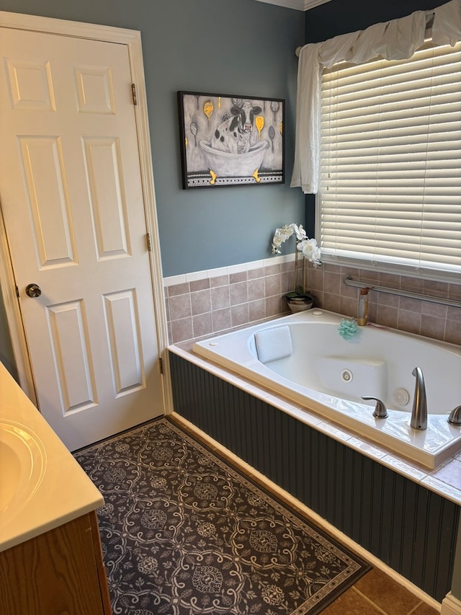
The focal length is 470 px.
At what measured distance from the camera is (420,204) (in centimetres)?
266

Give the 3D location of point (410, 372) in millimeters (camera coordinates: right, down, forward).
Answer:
(1039, 375, 2723)

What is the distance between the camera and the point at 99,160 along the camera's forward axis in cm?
248

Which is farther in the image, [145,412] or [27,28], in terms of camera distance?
[145,412]

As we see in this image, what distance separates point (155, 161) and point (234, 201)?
23.8 inches

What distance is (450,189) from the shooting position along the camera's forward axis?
2.50m

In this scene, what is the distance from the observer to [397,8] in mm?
2535

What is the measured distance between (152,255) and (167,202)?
0.32 metres

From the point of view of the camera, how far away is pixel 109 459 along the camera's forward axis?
103 inches

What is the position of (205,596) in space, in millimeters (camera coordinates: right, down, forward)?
(-92, 1068, 1741)

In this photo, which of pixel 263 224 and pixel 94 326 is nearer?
pixel 94 326

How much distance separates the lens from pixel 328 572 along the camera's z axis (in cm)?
181

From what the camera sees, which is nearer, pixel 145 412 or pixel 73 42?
pixel 73 42

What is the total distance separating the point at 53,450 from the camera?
1190 millimetres

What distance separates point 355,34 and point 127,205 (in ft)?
5.28

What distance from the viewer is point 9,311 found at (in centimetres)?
234

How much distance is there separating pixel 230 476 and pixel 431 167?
1.96 metres

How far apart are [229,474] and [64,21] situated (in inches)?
92.7

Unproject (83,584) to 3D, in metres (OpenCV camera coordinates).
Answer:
(-0.32, 0.60, 1.03)

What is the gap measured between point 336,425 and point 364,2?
2376mm

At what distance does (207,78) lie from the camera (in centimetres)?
276

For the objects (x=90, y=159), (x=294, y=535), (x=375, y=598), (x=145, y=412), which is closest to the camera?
(x=375, y=598)

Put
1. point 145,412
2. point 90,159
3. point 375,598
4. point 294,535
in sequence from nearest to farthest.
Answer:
1. point 375,598
2. point 294,535
3. point 90,159
4. point 145,412
